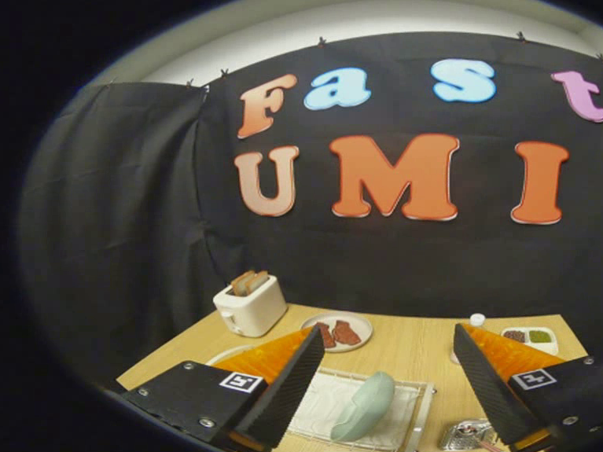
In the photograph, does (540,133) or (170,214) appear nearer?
(540,133)

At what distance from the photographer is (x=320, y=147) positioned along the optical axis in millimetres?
750

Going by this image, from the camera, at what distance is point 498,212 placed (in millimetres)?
518

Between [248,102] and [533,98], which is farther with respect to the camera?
[248,102]

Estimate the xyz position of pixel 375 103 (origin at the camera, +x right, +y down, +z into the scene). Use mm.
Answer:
(179, -399, 628)

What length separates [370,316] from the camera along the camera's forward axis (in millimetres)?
722

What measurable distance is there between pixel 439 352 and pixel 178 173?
1.224 metres

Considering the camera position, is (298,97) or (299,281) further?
(299,281)

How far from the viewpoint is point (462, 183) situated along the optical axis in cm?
55.5

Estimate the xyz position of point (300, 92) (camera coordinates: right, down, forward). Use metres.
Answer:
(-0.038, -0.496, 0.743)

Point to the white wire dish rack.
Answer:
(413, 428)

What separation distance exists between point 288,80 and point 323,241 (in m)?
0.649

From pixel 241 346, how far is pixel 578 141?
1152 mm

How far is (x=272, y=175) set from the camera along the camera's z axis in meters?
0.875

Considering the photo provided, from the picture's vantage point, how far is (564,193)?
401mm

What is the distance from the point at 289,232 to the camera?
893 millimetres

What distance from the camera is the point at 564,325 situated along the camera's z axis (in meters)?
0.377

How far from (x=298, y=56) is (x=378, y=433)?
3.893 feet
